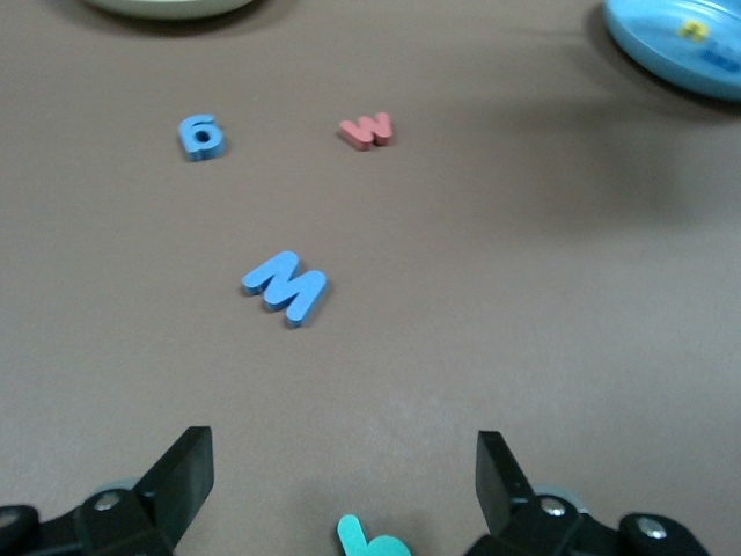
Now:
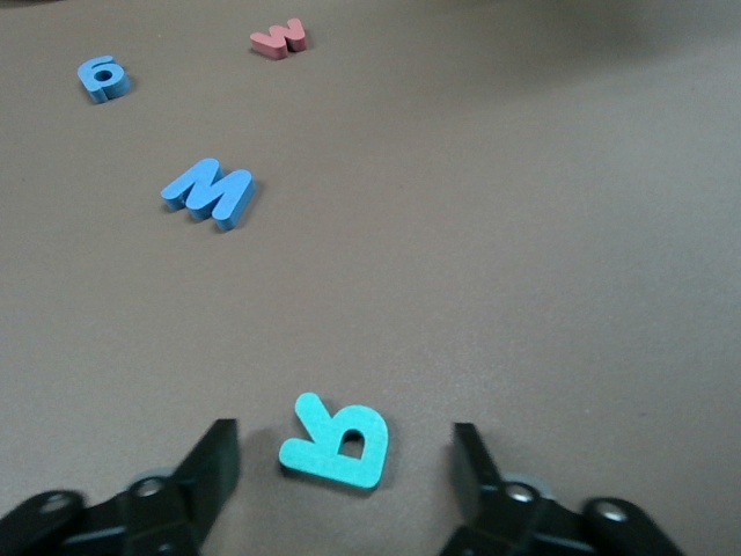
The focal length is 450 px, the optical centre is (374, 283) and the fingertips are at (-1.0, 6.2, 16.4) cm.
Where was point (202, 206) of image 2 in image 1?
[277, 302]
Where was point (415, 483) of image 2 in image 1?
out of view
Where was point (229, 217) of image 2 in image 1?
[301, 319]
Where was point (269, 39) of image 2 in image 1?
[357, 131]
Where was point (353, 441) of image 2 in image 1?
out of view
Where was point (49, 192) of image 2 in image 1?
[139, 250]
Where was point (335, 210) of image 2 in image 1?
[394, 326]
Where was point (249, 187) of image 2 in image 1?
[322, 290]
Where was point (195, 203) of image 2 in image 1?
[272, 297]
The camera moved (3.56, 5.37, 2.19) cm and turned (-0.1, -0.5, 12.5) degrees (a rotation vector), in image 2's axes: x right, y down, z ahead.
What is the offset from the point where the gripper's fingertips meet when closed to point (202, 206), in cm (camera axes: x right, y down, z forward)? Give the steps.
Same point in image 1: (277, 302)
Lens distortion: small
Without the rotation = (277, 302) rotated by (0.1, 0.5, -12.5) degrees = (287, 321)
Parallax in y = 321 - 206 = 115 px
Pixels from centre = 321 - 283 = 38 px
Depth = (focal length * move down - pixels from centre * move ahead) / parallax = (450 * 5.37 - 38 * 2.19) / 115 = (2416.5 - 83.22) / 115 = 2333.28 / 115 = 20.3 cm
Right of the camera = (x - centre x) * depth / focal length = (202 - 374) * 20.3 / 450 = -7.8 cm
Down from the camera = (y - centre y) * depth / focal length = (206 - 283) * 20.3 / 450 = -3.5 cm
From the fingertips = (right, down, depth) - fingertips = (-7.8, -3.5, 20.3) - (-1.0, 6.2, 16.4) = (-6.8, -9.7, 3.9) cm
If I closed now, would that point be between the fingertips? no
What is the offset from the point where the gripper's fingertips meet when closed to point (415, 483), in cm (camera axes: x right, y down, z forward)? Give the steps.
Same point in image 1: out of view, so can't triangulate
Depth: about 14.7 cm
Right of the camera = (x - centre x) * depth / focal length = (415 - 374) * 14.7 / 450 = 1.3 cm
Down from the camera = (y - centre y) * depth / focal length = (483 - 283) * 14.7 / 450 = 6.5 cm
From the fingertips = (right, down, depth) - fingertips = (1.3, 6.5, 14.7) - (-1.0, 6.2, 16.4) = (2.3, 0.3, -1.7) cm
If I closed now, would that point be between the fingertips? maybe
